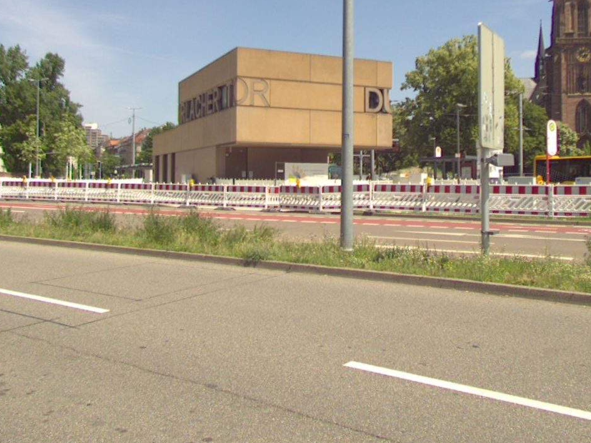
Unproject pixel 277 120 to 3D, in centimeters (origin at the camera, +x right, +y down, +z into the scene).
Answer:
(-90, -505, 3160)

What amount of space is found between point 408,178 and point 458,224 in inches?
534

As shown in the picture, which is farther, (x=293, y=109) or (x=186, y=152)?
(x=186, y=152)

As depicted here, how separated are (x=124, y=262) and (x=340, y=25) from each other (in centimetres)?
511

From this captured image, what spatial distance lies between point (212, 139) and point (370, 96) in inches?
359

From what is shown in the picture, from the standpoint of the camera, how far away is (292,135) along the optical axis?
32.0 m

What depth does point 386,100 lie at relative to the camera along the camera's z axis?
34417 mm

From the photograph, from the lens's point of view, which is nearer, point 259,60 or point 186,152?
point 259,60

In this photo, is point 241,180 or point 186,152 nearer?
point 241,180

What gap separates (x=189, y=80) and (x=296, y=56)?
9.81 meters

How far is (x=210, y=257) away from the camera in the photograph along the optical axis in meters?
9.93

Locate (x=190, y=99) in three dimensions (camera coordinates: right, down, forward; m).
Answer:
(-6.65, -7.52, 38.93)

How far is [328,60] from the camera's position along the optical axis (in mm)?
32526

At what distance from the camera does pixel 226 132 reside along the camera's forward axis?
3220cm

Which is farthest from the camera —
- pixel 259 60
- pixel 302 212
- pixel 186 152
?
pixel 186 152

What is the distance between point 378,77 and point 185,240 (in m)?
24.8

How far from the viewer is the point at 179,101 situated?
41.3 meters

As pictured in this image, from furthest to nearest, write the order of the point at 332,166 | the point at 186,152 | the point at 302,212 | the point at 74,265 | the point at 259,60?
the point at 186,152 > the point at 332,166 > the point at 259,60 > the point at 302,212 > the point at 74,265

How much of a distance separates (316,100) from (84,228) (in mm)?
19985

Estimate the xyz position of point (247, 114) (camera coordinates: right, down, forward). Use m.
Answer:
(-2.40, -5.22, 30.84)

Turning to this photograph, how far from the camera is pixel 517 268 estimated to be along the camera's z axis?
8.10 m

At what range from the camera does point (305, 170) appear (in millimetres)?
33193

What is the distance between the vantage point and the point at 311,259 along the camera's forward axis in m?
9.16
